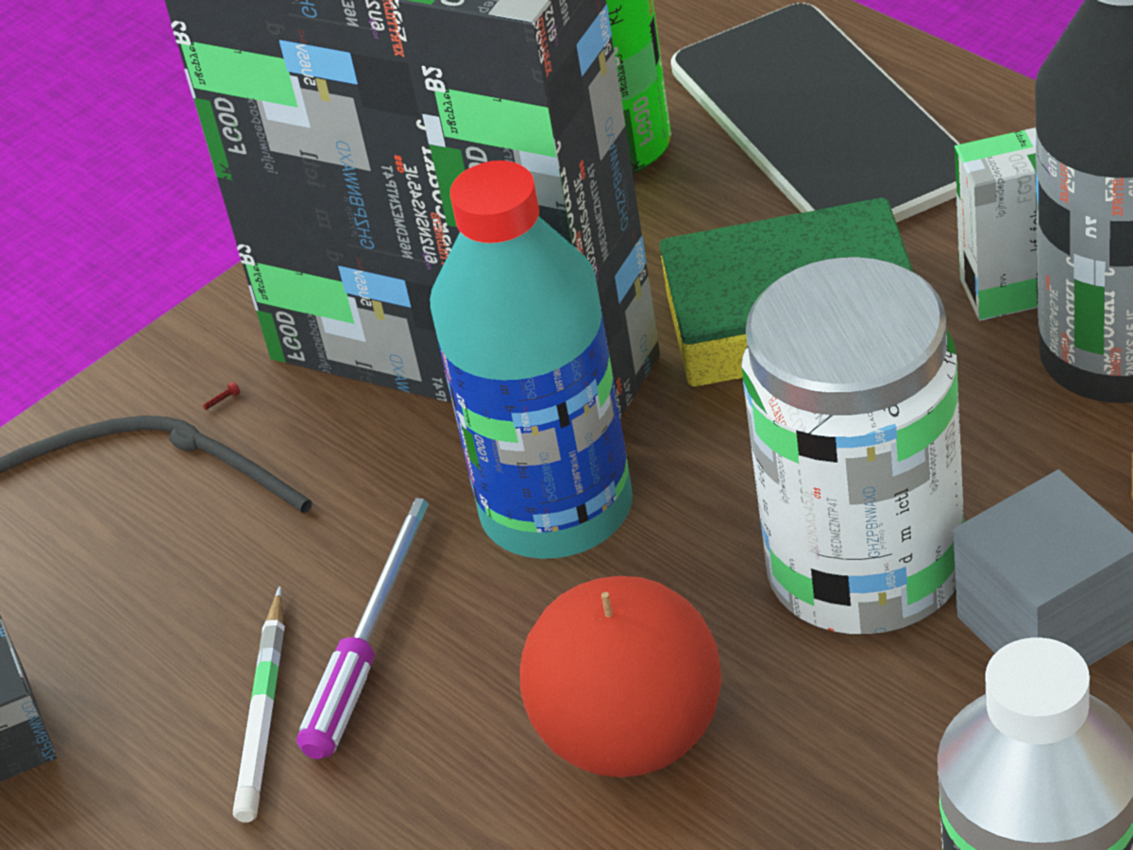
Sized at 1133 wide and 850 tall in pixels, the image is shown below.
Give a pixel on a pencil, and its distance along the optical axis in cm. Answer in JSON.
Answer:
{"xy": [260, 714], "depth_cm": 95.4}

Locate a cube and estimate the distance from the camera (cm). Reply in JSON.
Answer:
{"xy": [1046, 570], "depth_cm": 89.9}

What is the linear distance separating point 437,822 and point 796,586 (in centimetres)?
15.6

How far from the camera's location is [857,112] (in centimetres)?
116.2

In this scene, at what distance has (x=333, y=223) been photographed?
1026mm

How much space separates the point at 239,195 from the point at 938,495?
316 mm

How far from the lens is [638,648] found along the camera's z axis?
88.0 cm

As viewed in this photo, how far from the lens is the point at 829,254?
1061 mm

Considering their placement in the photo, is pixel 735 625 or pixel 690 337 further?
pixel 690 337

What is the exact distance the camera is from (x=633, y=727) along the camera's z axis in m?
0.879

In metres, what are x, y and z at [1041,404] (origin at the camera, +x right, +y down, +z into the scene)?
(0.189, -0.008, 1.025)

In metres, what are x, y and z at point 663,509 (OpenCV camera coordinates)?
(0.038, 0.033, 1.012)

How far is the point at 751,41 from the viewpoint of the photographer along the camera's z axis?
121.2 centimetres

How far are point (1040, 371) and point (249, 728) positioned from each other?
346 mm

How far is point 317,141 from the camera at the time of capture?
996 millimetres

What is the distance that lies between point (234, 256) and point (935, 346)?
140.3 cm

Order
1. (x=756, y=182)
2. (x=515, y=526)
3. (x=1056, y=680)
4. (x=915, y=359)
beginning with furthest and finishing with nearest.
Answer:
(x=756, y=182), (x=515, y=526), (x=915, y=359), (x=1056, y=680)

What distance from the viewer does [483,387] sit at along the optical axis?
3.093 ft

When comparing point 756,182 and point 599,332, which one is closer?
point 599,332
